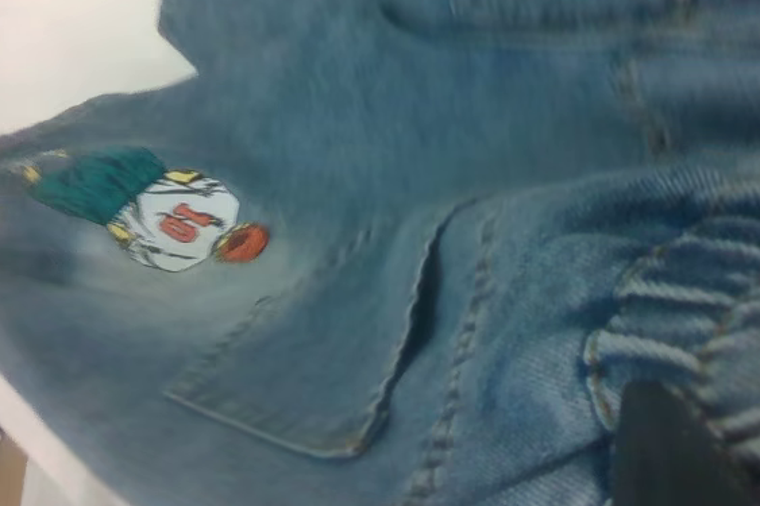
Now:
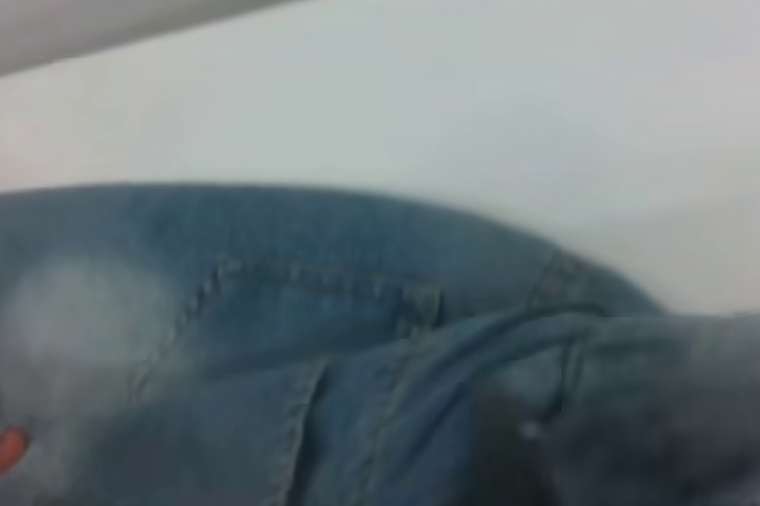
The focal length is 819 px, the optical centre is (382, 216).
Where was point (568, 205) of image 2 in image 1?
out of view
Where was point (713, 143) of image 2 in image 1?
out of view
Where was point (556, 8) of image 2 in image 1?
out of view
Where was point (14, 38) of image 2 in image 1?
out of view
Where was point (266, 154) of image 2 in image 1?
out of view
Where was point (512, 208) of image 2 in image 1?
out of view
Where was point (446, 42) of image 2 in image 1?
out of view
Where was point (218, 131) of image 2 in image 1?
out of view
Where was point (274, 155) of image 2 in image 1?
out of view
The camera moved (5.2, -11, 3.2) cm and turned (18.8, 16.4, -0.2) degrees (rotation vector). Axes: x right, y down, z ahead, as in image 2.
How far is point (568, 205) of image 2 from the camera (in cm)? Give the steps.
In image 1: out of view, so can't triangulate
Depth by eye ≈ 26.2 cm
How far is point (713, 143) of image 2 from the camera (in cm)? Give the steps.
In image 1: out of view, so can't triangulate
Depth by eye ≈ 24.3 cm
